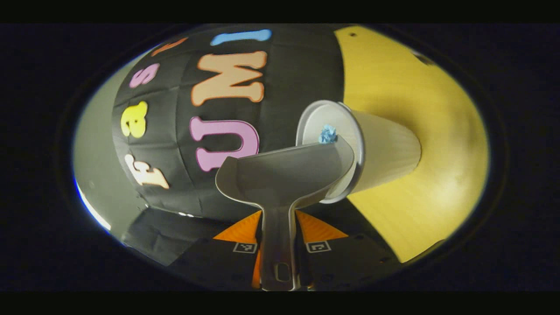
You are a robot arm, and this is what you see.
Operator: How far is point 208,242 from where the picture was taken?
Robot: Maybe 6.4 centimeters.
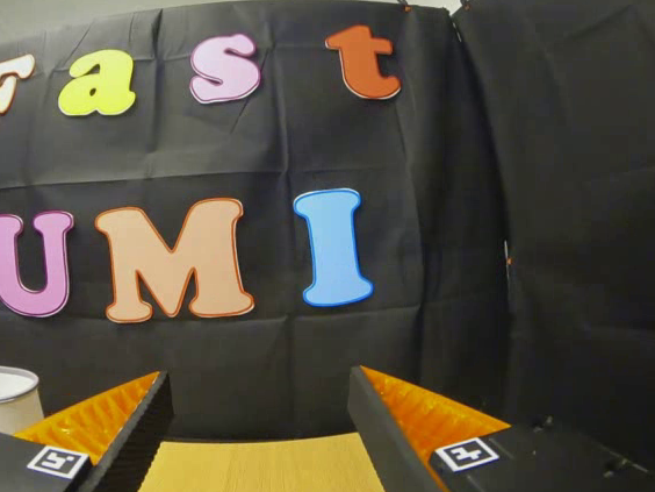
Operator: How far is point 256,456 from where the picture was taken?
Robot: Maybe 72.7 centimeters.
